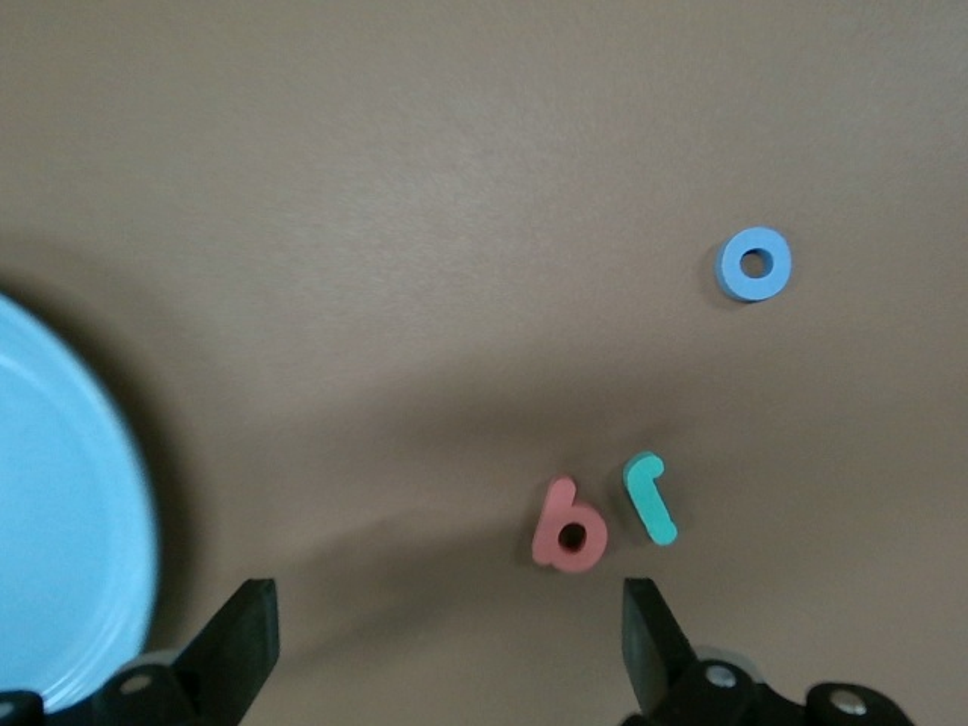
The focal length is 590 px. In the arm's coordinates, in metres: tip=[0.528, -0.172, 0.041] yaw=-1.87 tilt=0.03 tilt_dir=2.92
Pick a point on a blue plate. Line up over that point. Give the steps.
Blue plate: at (79, 530)
Where the gripper would land: (460, 523)
Error right in the picture ≈ -0.134 m
Error up in the picture ≈ 0.004 m
Picture right, in the arm's axes = (cos(yaw), sin(yaw)) = (cos(-1.87), sin(-1.87)) = (-0.295, -0.956)
Picture up, in the arm's axes = (-sin(yaw), cos(yaw)) = (0.956, -0.295)
Move = error right · picture right + error up · picture up = -0.134 · (-0.295, -0.956) + 0.004 · (0.956, -0.295) = (0.043, 0.127) m
Target = tip + move = (0.528, -0.172) + (0.043, 0.127) = (0.571, -0.045) m
Length of the move = √(0.043² + 0.127²) = 0.134 m
Lined up before the move (within 0.02 m)? 0.134 ≥ 0.02, so no
